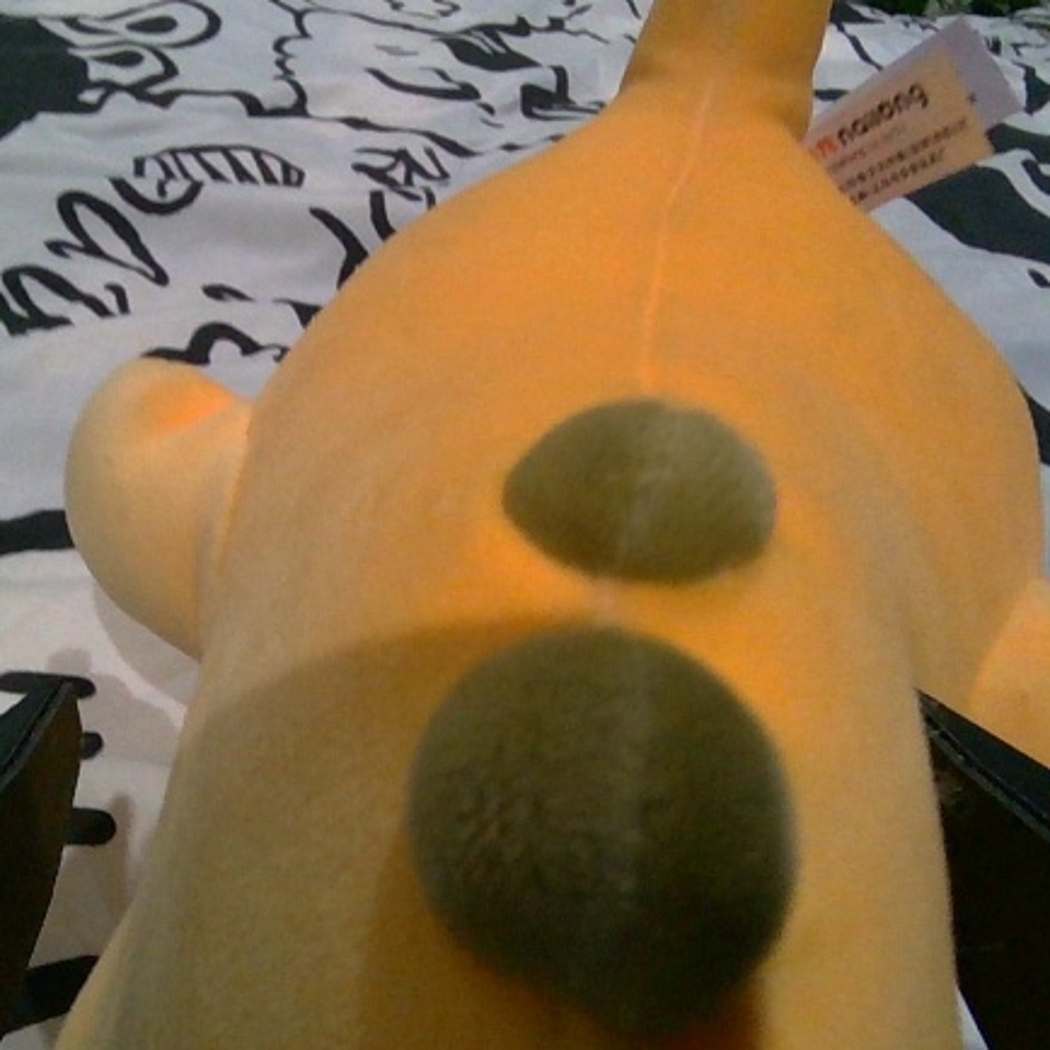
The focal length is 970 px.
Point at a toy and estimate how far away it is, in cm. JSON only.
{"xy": [656, 247], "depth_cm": 12.2}
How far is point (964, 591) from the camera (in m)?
0.12
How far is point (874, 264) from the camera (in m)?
0.14
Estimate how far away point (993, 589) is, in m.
0.12
